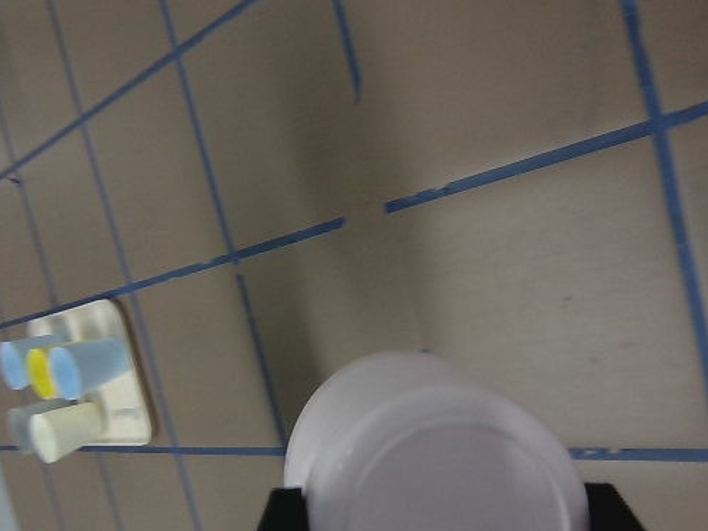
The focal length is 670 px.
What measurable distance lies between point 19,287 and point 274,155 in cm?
70.7

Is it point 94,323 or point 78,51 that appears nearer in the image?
point 78,51

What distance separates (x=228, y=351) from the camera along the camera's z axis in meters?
0.826

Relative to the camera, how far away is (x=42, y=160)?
1.036 m

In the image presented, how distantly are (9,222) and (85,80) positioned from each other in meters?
0.376

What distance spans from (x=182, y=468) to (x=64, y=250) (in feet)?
1.246

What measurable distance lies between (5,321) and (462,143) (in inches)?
40.71

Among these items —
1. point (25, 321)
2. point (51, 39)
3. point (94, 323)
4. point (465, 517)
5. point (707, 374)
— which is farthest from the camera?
point (25, 321)

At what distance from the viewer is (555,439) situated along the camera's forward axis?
5.70 inches

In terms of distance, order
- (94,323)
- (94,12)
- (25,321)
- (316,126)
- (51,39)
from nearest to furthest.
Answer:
(316,126)
(94,12)
(51,39)
(94,323)
(25,321)

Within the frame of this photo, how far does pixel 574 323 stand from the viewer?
51.8 centimetres

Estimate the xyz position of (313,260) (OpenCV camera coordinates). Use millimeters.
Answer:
(-41, -5, 695)

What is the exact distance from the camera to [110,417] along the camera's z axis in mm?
1058

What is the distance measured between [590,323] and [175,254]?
0.538m

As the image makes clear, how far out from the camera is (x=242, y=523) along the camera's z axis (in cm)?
88.2

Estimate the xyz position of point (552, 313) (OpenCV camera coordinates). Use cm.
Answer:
(15.9, 3.9, 52.9)

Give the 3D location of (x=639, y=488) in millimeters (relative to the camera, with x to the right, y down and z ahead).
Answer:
(223, 174, 510)

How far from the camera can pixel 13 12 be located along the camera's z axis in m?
0.998

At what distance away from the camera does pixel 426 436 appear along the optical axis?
14.0 centimetres

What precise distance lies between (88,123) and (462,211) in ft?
1.945

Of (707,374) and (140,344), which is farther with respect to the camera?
(140,344)

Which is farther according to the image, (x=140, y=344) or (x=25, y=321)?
(x=25, y=321)

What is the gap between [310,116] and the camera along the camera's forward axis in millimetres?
657
